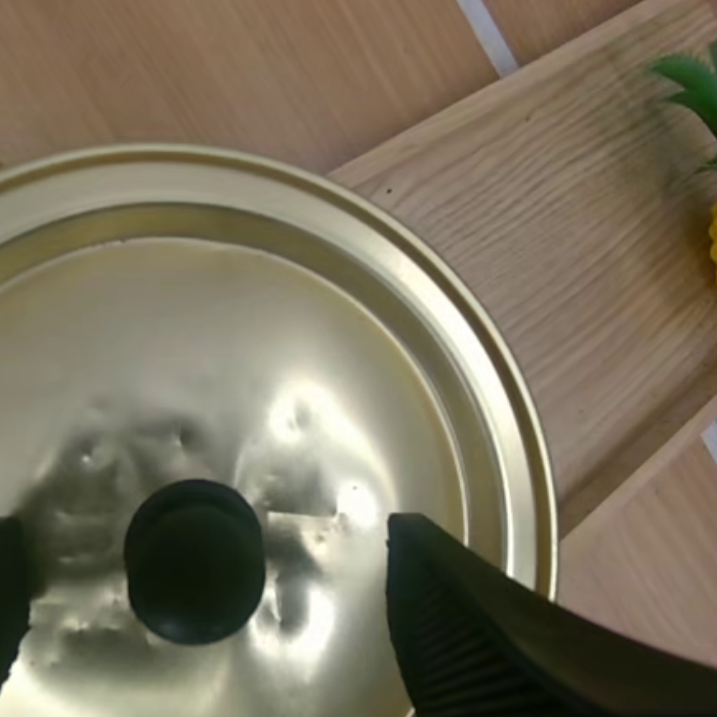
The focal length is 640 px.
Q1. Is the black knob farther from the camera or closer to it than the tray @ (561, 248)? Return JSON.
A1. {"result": "closer"}

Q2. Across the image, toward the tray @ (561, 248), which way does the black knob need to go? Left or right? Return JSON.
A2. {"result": "right"}

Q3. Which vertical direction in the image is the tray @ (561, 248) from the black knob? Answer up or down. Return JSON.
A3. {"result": "up"}

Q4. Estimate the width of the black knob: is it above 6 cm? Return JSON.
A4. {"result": false}

